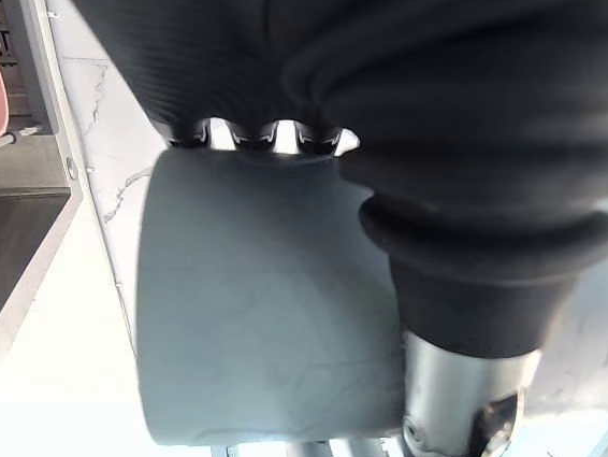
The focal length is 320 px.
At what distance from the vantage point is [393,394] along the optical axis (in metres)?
0.081

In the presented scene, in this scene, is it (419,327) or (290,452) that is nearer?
(419,327)

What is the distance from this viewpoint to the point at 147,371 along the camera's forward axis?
7.8 centimetres

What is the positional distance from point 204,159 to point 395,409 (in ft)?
0.292

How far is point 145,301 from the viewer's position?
8.0 cm

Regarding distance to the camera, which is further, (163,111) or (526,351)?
(163,111)

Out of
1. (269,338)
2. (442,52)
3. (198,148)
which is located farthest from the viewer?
(198,148)

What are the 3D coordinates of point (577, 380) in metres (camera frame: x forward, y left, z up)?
(0.087, -0.078, -0.043)

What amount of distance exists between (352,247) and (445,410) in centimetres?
4.3

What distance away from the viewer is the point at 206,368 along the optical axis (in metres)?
0.078

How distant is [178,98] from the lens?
8.4 cm

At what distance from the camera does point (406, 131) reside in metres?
0.053

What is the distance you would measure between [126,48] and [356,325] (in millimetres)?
78

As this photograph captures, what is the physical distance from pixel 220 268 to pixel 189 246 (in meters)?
0.010

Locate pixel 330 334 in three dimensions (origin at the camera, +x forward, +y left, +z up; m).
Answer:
(0.079, -0.007, -0.026)

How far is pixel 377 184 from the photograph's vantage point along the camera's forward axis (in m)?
0.061

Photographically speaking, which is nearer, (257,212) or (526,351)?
(526,351)

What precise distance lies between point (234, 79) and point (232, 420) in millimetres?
82

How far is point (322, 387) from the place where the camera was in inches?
3.14

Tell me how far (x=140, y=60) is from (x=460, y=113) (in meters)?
0.066

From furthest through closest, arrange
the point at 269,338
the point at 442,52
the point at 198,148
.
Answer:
the point at 198,148
the point at 269,338
the point at 442,52

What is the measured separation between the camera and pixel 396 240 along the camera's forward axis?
61 mm

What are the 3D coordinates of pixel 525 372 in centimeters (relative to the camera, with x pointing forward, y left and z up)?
(6.4, -4.6, -3.0)
